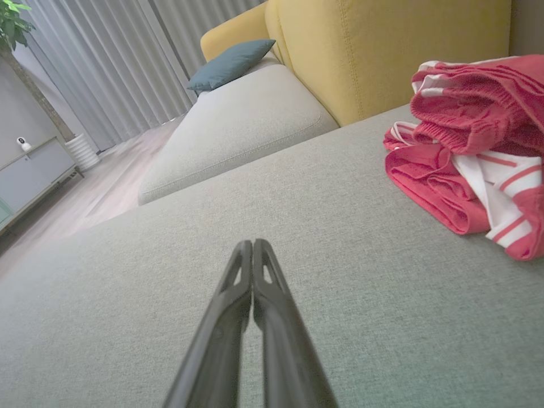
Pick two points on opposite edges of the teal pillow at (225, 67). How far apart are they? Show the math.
Actual span ~ 55.0 cm
Opposite edges: (193, 89), (269, 39)
Apparent span = sqrt((269 - 193)**2 + (89 - 39)**2) = 91 px
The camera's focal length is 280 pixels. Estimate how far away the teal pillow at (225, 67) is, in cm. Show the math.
Distance = focal length * actual span / apparent span = 280 * 55.0 / 91 = 169.2 cm
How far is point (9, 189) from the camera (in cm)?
222.5
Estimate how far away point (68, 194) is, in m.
2.707
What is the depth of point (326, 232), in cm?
26.0
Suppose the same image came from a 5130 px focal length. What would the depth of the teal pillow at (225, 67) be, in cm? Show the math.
Distance = focal length * actual span / apparent span = 5130 * 55.0 / 91 = 3100.5 cm
